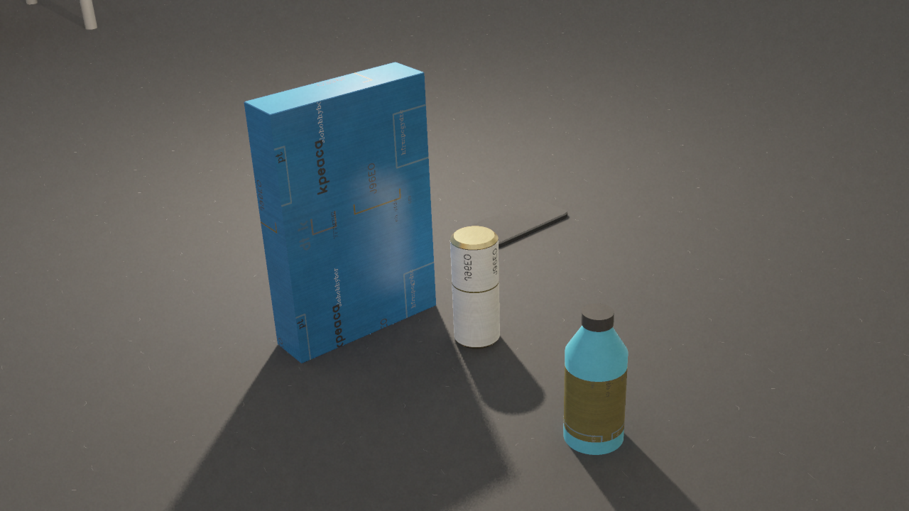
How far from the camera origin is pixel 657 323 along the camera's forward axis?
3.891 feet

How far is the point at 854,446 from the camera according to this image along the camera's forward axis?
3.205 ft

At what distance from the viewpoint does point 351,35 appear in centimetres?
233.5

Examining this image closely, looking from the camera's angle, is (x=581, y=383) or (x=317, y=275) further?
(x=317, y=275)

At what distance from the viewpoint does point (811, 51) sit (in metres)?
2.103

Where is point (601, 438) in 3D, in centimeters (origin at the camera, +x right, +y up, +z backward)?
(14.1, -17.6, -97.1)

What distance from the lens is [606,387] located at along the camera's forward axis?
0.943m

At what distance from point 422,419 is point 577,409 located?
0.555ft

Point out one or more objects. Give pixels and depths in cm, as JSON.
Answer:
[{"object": "box", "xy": [344, 206], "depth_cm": 109.8}, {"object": "bottle", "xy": [595, 384], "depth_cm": 94.1}]

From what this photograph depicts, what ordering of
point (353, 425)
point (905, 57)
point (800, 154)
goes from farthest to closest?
point (905, 57), point (800, 154), point (353, 425)

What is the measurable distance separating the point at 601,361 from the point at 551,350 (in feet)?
0.696

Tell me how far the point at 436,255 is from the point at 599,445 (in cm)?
45.7

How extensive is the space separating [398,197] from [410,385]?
0.212 meters

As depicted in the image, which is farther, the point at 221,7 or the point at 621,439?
the point at 221,7

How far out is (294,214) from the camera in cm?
106.0

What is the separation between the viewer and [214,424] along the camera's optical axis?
1045 millimetres

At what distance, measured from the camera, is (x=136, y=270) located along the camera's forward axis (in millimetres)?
1350

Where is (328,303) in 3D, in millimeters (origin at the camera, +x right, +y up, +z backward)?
(-141, -54, -1132)
